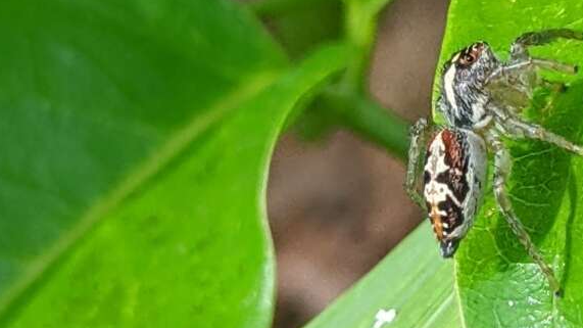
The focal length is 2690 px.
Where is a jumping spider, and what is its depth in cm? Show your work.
Location: (482, 137)
Edges: (443, 256), (518, 35)
Span in pixels = sqrt((518 - 443)^2 + (256 - 35)^2) = 233 px
True span ≈ 1.1 cm
Distance = focal length * true span / span in pixels = 2690 * 1.1 / 233 = 12.7 cm
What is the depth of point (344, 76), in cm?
14.2
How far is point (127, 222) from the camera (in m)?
0.132
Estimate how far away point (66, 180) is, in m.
0.133
